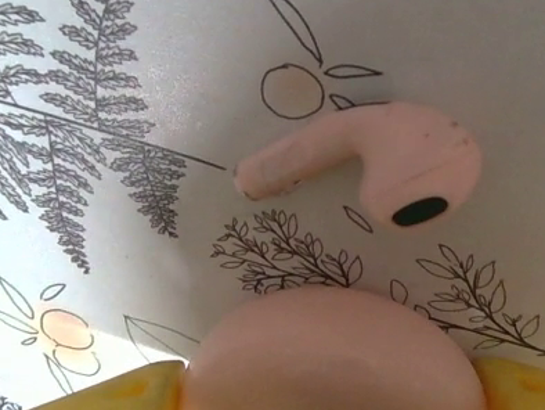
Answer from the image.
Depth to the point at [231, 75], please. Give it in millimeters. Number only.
72
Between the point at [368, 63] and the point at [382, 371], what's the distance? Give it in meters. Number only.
0.042
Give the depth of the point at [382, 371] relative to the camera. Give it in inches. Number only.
3.0
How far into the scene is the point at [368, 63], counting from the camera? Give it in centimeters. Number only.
6.7
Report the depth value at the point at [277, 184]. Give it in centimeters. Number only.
7.5
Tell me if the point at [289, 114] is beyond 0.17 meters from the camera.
nope
